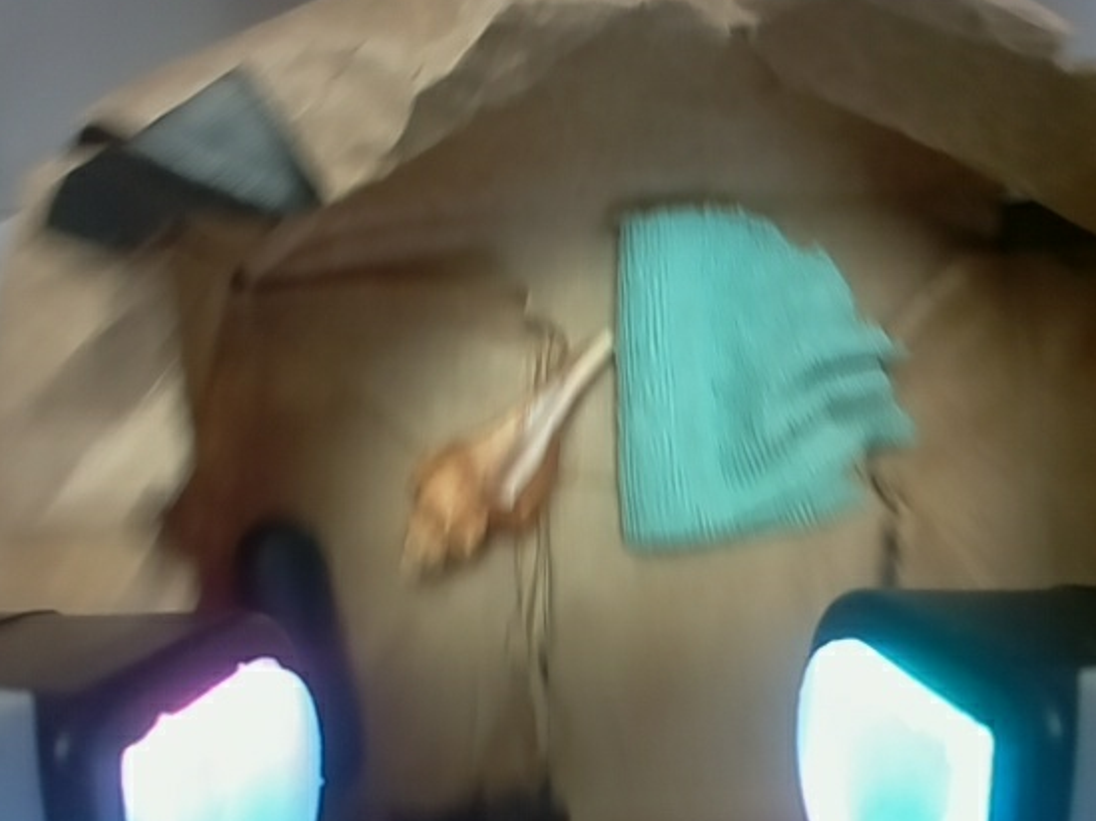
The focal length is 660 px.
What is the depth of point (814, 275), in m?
0.19
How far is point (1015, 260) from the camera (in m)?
0.19
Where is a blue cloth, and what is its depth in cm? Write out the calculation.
Location: (756, 401)
Edge pixels: (760, 220), (768, 528)
Size in the image = sqrt((768 - 760)^2 + (528 - 220)^2) = 308 px
True size ≈ 9.0 cm
Depth = focal length * true size / size in the image = 660 * 9.0 / 308 = 19.3 cm
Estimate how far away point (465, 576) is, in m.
0.19
